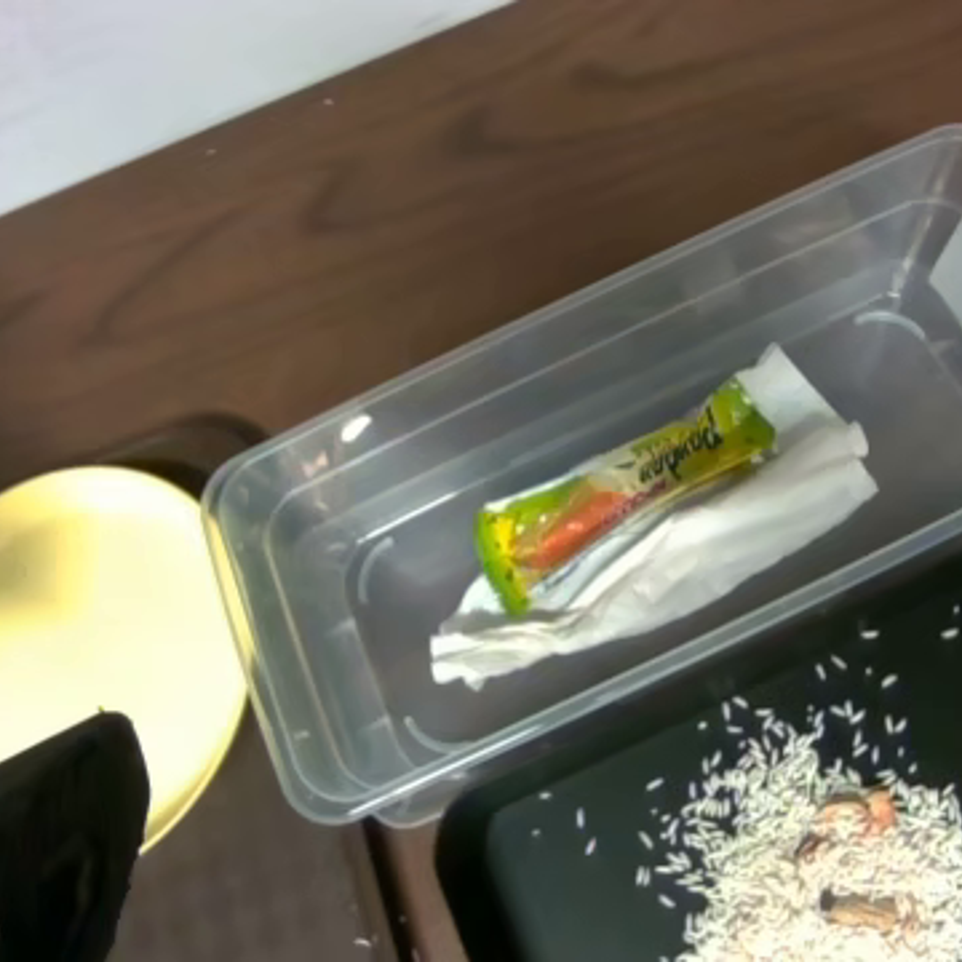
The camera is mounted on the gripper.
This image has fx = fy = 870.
Which direction and how far sideways to align the fingertips with the black tray @ (549, 899)?
0.006 m left.
I need the approach-axis distance from the fingertips to the black tray @ (549, 899).
a: 0.358 m
b: 0.169 m
b
Vertical misalignment, gripper frame, to the black tray @ (549, 899): how much and which way?
a: 0.221 m up
b: 0.221 m down
b
